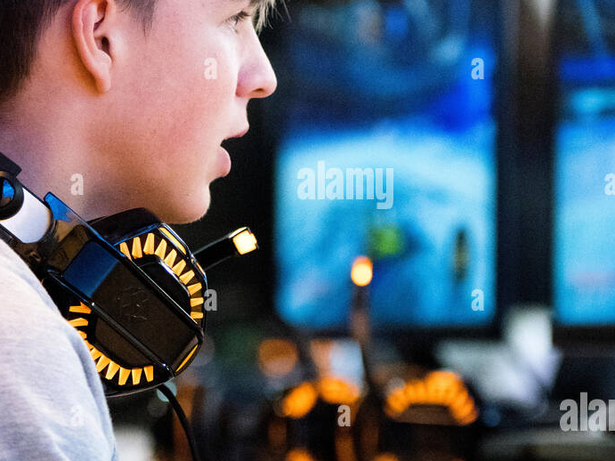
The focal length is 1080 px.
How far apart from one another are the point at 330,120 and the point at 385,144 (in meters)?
0.11

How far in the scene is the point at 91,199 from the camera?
778mm

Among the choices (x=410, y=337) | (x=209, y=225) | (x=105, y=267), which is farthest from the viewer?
(x=410, y=337)

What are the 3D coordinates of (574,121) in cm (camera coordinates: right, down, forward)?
(33, -13, 130)

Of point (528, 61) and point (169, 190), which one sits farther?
point (528, 61)

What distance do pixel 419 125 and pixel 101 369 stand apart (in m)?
0.84

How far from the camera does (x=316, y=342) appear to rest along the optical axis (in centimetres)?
167

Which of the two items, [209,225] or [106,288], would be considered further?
[209,225]

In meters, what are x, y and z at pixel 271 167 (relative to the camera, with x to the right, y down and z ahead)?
(-0.05, -0.09, 1.61)

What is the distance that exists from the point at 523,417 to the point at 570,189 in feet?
0.95

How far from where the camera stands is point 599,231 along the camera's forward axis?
4.17 ft

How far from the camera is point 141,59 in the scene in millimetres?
755

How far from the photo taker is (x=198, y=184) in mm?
811

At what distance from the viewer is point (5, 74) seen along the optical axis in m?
0.74

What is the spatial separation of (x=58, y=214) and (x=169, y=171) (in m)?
0.11

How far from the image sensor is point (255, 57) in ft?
2.72

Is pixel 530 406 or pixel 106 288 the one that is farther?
pixel 530 406

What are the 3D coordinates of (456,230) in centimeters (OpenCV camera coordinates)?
(20, 0, 142)

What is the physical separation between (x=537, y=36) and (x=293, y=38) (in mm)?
386

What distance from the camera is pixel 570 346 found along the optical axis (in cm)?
130

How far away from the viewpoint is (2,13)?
750 mm

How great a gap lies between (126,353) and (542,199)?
862 mm

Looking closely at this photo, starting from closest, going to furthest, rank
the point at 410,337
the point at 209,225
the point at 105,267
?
the point at 105,267 → the point at 209,225 → the point at 410,337
